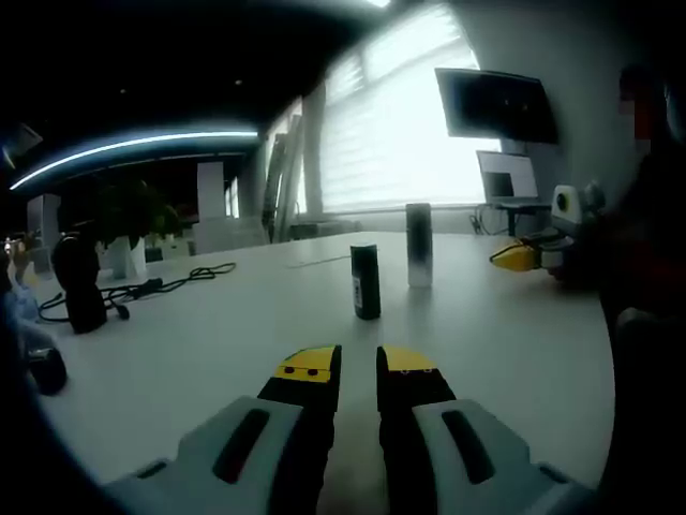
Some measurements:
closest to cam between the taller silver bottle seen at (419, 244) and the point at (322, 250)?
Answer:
The taller silver bottle seen at (419, 244) is closer to the camera.
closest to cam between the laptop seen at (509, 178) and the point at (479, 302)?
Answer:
The point at (479, 302) is closer to the camera.
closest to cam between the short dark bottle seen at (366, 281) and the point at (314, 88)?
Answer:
The short dark bottle seen at (366, 281) is closer to the camera.
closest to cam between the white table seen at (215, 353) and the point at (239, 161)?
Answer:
The white table seen at (215, 353) is closer to the camera.
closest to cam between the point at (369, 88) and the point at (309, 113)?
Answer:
The point at (369, 88) is closer to the camera.
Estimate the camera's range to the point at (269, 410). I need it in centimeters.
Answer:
Somewhere near 6.4 centimeters.
